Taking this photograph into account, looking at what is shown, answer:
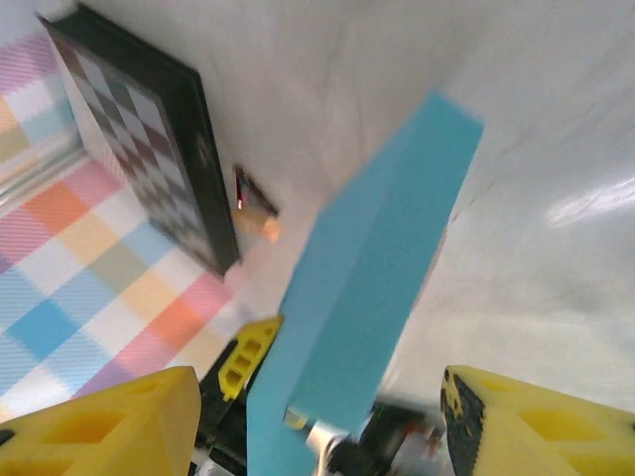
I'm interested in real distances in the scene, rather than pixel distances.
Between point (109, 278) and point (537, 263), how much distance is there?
2.657ft

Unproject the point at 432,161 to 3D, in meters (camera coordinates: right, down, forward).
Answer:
(0.046, -0.030, 0.151)

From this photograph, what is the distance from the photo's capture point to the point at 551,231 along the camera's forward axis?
0.721 ft

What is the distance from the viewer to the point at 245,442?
0.26 meters

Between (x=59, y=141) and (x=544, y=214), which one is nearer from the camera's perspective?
(x=544, y=214)

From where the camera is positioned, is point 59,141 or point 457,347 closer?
point 457,347

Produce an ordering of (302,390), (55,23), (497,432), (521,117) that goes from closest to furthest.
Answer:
1. (497,432)
2. (302,390)
3. (521,117)
4. (55,23)

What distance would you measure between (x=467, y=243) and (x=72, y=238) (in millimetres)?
809

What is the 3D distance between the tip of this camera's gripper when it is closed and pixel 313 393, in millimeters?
34

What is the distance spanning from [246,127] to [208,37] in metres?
0.08

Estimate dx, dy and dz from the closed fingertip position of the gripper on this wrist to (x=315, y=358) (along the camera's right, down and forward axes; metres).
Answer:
(-0.001, 0.004, 0.033)

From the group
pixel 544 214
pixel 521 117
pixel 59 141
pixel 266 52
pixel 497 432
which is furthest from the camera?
pixel 59 141

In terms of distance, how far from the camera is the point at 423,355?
17.26 inches

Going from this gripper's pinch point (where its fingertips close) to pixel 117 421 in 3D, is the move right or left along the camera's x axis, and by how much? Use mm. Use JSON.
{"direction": "left", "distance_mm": 37}

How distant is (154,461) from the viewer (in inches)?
2.74

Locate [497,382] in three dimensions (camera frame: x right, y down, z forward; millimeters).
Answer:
(38, 29, 80)

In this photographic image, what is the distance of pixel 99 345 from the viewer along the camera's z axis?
78.0 centimetres

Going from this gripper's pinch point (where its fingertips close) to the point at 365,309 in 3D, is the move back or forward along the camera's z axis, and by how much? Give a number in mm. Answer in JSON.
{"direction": "forward", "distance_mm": 44}

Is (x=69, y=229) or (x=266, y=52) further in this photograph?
(x=69, y=229)

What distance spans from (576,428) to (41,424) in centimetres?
9.2

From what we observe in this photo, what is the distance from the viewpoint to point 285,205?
0.41 meters

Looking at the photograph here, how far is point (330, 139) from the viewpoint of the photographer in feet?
0.94

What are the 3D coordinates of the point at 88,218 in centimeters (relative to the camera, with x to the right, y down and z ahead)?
(-47.8, -4.4, 82.5)

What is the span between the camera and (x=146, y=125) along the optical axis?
388 millimetres

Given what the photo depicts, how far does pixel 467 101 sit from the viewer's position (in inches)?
7.83

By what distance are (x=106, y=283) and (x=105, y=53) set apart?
0.58m

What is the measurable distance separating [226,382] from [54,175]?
0.77 meters
